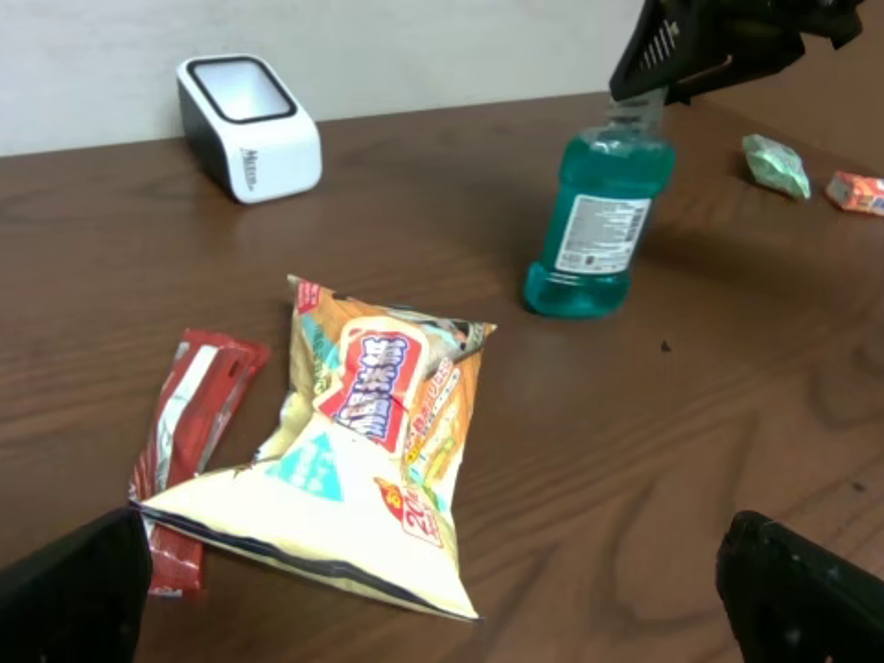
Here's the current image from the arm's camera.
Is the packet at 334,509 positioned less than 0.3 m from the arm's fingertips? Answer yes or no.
yes
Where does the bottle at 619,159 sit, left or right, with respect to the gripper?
right
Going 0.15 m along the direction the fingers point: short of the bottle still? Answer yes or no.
yes
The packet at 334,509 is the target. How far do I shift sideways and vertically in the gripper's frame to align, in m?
left 0.038 m; down 0.098 m
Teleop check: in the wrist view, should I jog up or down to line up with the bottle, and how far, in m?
up 0.008 m
